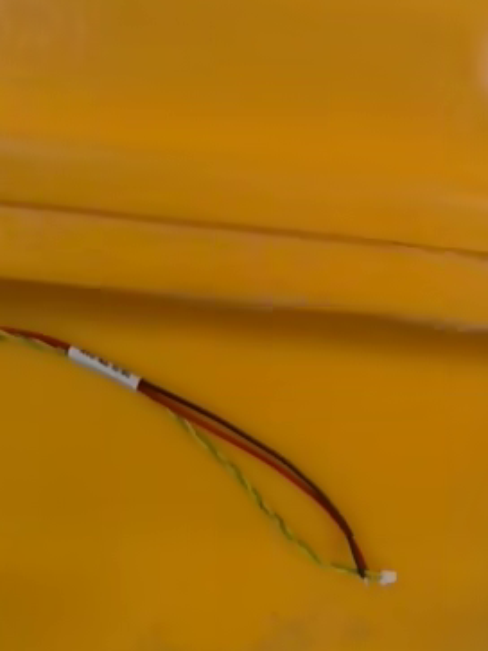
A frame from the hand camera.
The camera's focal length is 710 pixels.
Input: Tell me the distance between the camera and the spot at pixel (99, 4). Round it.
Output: 22 centimetres
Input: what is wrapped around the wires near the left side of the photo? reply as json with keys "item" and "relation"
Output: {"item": "white label with dark print", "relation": "around the wires"}
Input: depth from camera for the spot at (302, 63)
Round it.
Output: 22 centimetres
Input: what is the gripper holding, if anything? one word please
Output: nothing
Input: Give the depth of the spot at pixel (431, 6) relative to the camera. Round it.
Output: 22 centimetres
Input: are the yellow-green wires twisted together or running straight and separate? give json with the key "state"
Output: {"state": "twisted together"}
